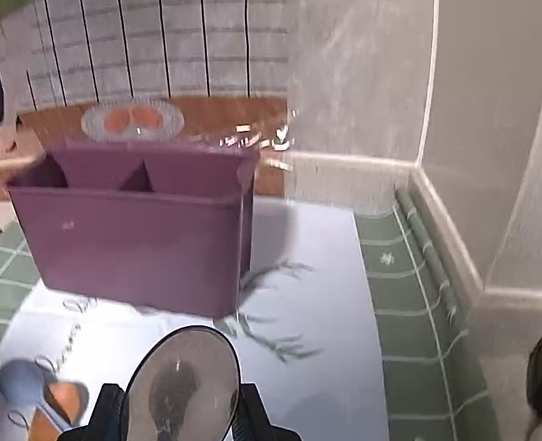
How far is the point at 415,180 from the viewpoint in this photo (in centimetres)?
41.1

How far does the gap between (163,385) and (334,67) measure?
1.167 feet

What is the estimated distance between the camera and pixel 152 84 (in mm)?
396

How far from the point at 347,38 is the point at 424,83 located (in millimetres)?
90

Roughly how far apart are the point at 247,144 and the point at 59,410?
0.313 meters

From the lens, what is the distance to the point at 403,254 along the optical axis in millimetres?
381

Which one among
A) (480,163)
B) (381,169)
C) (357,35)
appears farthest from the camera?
(381,169)

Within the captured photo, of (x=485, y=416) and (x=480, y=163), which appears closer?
(x=485, y=416)

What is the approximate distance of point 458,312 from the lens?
27.6cm

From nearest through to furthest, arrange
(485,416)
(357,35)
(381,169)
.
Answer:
(485,416) < (357,35) < (381,169)

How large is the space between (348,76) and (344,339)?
250mm

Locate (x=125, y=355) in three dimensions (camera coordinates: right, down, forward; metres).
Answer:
(-0.103, 0.096, 0.267)

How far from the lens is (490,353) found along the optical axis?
283 millimetres

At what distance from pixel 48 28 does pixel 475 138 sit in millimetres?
416

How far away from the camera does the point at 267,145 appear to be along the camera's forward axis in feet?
1.404

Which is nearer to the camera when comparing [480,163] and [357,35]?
[480,163]

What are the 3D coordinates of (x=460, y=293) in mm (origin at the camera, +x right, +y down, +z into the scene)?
(145, 47, 282)

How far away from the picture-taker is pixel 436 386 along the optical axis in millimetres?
259

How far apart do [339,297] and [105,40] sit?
33.4cm

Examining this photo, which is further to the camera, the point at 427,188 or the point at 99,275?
the point at 427,188

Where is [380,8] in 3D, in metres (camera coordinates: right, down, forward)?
(0.114, -0.205, 0.349)

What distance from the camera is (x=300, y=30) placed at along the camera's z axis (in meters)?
0.366

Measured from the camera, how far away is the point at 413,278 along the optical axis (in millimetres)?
351
